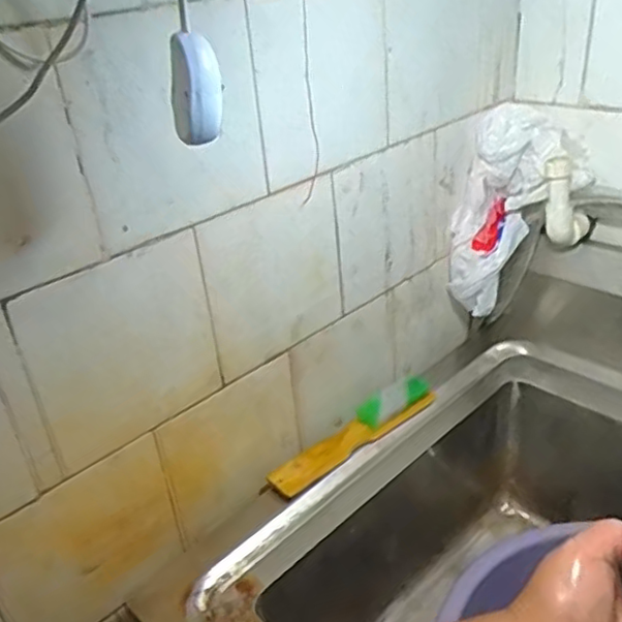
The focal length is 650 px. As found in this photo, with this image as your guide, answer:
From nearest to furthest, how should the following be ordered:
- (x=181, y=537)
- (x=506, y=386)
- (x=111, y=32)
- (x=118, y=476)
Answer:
(x=111, y=32)
(x=118, y=476)
(x=181, y=537)
(x=506, y=386)

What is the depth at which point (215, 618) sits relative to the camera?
51.7 cm

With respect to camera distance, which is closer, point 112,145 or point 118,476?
point 112,145

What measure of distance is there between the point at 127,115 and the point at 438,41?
1.127ft

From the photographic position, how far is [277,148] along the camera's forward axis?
529 mm

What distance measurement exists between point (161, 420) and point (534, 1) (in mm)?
577

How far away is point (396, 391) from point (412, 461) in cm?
7.9

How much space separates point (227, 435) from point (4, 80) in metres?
0.338

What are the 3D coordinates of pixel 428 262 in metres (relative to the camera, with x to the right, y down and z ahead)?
(0.130, -0.053, 0.724)

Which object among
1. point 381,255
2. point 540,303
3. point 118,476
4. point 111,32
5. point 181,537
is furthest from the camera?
point 540,303

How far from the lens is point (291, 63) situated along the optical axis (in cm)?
51.4

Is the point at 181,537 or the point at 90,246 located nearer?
the point at 90,246

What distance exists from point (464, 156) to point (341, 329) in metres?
0.234

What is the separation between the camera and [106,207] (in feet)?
1.430

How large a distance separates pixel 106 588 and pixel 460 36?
605 mm

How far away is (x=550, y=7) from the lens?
69.0cm

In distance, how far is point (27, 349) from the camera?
1.423 ft

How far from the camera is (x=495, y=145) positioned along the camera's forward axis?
681 millimetres

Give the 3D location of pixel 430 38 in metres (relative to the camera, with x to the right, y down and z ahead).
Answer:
(0.113, -0.258, 0.622)

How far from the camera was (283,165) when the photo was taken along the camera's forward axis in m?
0.538

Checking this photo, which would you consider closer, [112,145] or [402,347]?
[112,145]

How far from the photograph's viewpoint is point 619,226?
0.728 metres

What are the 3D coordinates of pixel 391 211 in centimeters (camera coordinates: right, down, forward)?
(7.9, -9.9, 65.0)
